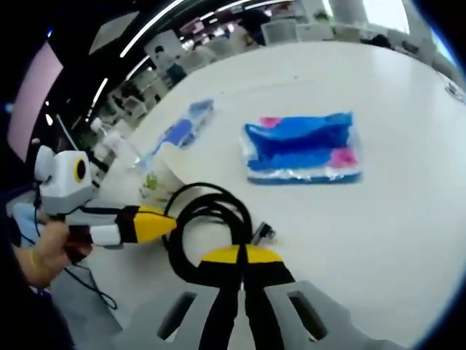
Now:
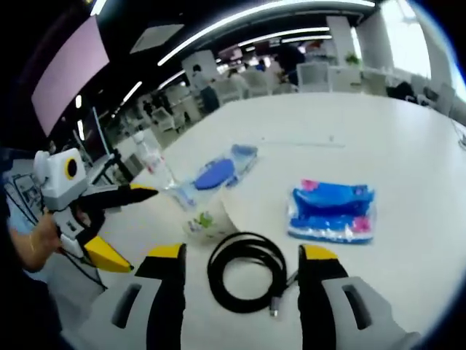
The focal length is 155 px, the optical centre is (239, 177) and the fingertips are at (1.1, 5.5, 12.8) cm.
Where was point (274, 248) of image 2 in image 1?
[233, 200]
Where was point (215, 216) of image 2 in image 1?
[159, 174]
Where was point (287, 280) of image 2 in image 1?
[253, 235]
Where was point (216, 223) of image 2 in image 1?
[163, 183]
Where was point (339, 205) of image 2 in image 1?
[309, 136]
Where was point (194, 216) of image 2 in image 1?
[143, 181]
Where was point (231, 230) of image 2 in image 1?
[178, 187]
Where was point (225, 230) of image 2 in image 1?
[173, 189]
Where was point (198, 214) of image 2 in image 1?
[145, 177]
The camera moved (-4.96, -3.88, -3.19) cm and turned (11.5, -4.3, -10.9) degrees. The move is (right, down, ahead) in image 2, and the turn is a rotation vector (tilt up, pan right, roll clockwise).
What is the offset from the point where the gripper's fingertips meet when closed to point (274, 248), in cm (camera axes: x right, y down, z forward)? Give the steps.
Match in image 1: (233, 200)
Lens distortion: too large to triangulate
Estimated depth ≈ 18.9 cm
Right of the camera ≈ 4.7 cm
Down from the camera ≈ 9.4 cm
From the fingertips = (right, down, depth) - fingertips = (4.7, 9.4, 18.9) - (1.1, 5.5, 12.8) = (3.6, 3.9, 6.1) cm
Between the fingers? no
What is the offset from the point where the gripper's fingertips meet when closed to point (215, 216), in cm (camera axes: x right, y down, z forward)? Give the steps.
Match in image 1: (159, 174)
Lens distortion: too large to triangulate
Estimated depth ≈ 20.2 cm
Right of the camera ≈ -3.3 cm
Down from the camera ≈ 5.1 cm
From the fingertips = (right, down, depth) - fingertips = (-3.3, 5.1, 20.2) - (1.1, 5.5, 12.8) = (-4.4, -0.4, 7.4) cm
Between the fingers? no
